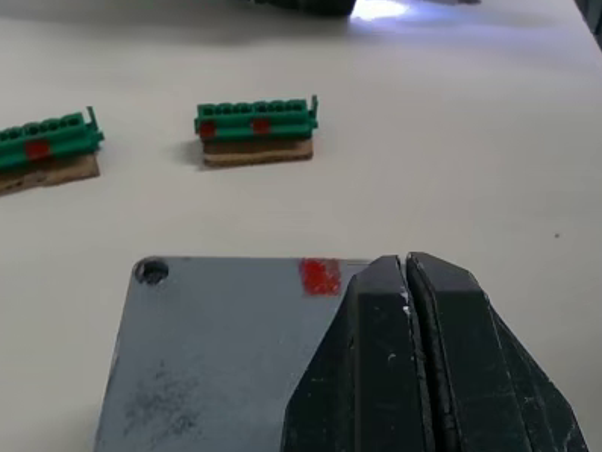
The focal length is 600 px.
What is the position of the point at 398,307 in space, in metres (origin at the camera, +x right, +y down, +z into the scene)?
(0.012, 0.010, 0.072)

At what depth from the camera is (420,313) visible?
7.3 cm

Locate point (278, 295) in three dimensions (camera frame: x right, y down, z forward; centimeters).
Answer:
(-0.5, 1.5, 13.2)

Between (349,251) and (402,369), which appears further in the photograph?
(349,251)

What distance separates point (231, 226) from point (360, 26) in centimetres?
13.5

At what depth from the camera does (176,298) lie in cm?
13.2

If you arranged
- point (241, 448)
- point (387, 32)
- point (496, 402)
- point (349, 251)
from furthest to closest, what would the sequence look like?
1. point (387, 32)
2. point (349, 251)
3. point (241, 448)
4. point (496, 402)

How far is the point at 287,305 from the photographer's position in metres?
0.13

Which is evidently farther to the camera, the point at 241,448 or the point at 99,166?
the point at 99,166

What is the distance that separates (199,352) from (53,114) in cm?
16.1

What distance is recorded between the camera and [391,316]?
71 millimetres

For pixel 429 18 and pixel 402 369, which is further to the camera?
pixel 429 18

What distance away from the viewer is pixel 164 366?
4.79 inches

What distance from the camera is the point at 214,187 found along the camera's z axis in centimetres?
22.3

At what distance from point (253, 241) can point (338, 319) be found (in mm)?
131

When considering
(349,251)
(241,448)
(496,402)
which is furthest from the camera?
(349,251)

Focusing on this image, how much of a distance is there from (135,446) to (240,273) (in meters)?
0.04

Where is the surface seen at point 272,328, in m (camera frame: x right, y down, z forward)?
(-0.006, 0.022, 0.127)

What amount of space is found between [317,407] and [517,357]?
0.02 meters

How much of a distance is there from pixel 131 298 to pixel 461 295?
8.2cm

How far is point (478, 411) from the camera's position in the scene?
0.06 m

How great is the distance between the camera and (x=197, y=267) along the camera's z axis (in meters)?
0.14

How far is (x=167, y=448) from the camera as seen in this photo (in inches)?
4.38
